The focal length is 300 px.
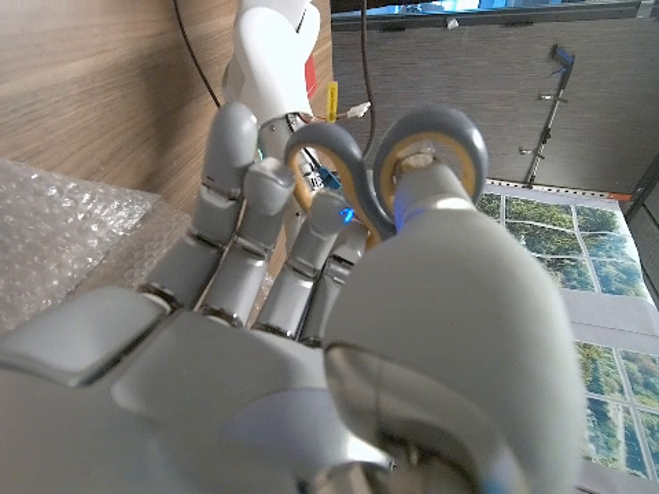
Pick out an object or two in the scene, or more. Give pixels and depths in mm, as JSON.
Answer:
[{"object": "scissors", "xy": [433, 115], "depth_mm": 91}]

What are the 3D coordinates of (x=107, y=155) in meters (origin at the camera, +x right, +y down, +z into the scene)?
(-0.216, -0.082, 0.290)

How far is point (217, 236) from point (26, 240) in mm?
220

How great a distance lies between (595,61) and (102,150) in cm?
217.1

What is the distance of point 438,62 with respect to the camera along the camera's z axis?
179.3 cm

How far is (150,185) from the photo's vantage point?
13.42 inches

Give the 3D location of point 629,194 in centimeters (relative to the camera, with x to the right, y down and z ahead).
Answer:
(174.8, -28.1, 187.4)

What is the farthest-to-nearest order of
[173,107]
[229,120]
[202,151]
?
[202,151] > [173,107] > [229,120]

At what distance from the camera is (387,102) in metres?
1.972

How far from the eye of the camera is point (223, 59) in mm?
433

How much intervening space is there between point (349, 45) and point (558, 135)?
4.258ft

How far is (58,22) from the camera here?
0.239 meters

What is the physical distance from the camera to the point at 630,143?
174.6cm

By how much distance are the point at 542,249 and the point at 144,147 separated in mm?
976

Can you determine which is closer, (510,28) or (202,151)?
(202,151)

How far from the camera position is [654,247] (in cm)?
173.3

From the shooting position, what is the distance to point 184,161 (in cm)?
38.6

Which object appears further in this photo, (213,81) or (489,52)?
(489,52)
